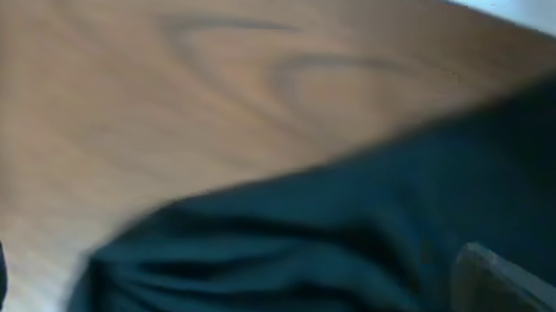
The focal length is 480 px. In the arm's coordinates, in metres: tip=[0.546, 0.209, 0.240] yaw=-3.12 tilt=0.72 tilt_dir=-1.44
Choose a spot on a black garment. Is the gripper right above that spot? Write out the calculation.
Black garment: at (280, 273)
Spot straight below the gripper: (265, 255)
Gap right in the image ≈ 0.011 m
Gap up in the image ≈ -0.012 m
Image right, in the arm's axes = (cos(yaw), sin(yaw)) = (cos(-3.12), sin(-3.12)) = (-1.000, -0.022)
Image up, in the arm's axes = (-sin(yaw), cos(yaw)) = (0.022, -1.000)
Move = gap right × image right + gap up × image up = 0.011 × (-1.000, -0.022) + (-0.012) × (0.022, -1.000) = (-0.011, 0.012) m
Target = tip + move = (0.546, 0.209) + (-0.011, 0.012) = (0.535, 0.221) m
Distance to move = √((-0.011)² + 0.012²) = 0.016 m
Lined up (within 0.02 m)? 0.016 < 0.02, so yes
